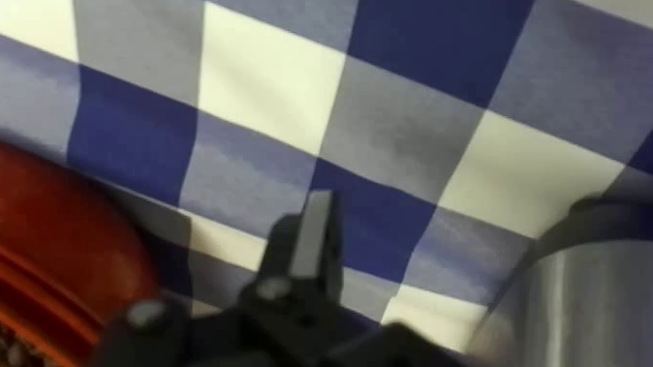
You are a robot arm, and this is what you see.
How far are point (x=5, y=148) and point (x=460, y=6) from each other? Measure in millimeters. Return JSON.

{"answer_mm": 175}

Please tell me the depth of point (x=55, y=200) as seen from the camera. Measure in millimeters. Return JSON.

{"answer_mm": 251}

Does point (x=69, y=155) lie farther from the camera than point (x=394, y=334)? Return JSON.

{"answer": true}

